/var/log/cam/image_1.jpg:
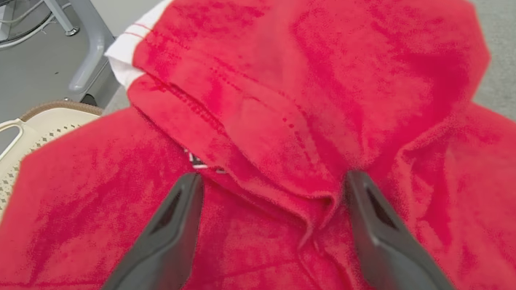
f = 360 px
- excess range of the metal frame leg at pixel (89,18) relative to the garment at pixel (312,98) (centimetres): 67.1
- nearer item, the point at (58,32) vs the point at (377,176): point at (377,176)
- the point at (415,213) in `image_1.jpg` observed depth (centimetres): 10.1
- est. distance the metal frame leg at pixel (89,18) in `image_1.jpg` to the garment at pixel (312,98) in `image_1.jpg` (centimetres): 80.7
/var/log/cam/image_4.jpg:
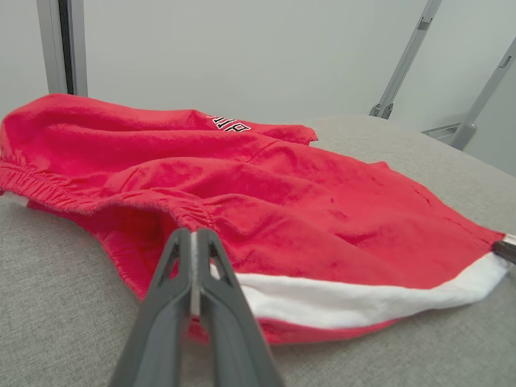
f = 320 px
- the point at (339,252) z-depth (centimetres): 17.9
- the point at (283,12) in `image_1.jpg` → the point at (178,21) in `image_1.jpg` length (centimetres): 4.2
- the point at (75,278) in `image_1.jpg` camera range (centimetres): 10.4
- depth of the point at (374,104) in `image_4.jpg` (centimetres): 115.3
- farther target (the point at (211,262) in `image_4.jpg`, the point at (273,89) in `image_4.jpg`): point at (273,89) in `image_4.jpg`
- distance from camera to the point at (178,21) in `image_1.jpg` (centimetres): 13.5
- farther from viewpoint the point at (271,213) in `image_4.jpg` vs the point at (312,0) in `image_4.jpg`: point at (312,0) in `image_4.jpg`
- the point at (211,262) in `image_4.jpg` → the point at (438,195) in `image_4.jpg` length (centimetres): 32.4
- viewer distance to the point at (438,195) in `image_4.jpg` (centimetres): 35.0
